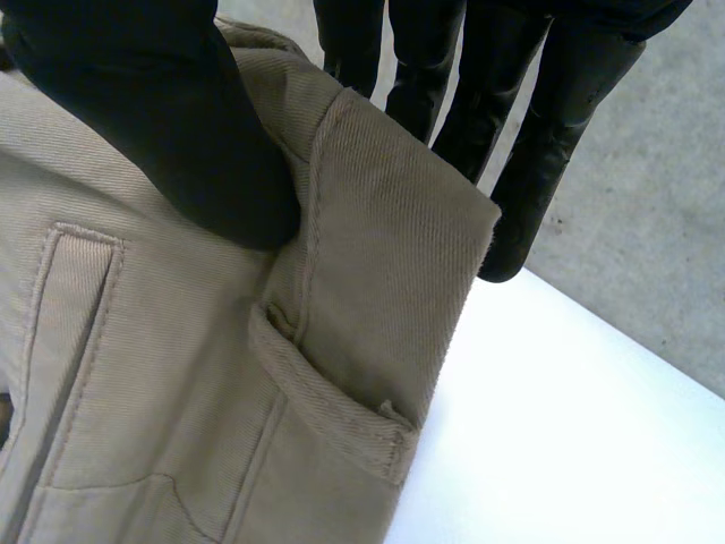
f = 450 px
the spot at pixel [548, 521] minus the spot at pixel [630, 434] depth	-114 mm
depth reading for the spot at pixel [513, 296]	524 mm
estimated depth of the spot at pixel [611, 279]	566 mm
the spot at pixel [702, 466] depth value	387 mm
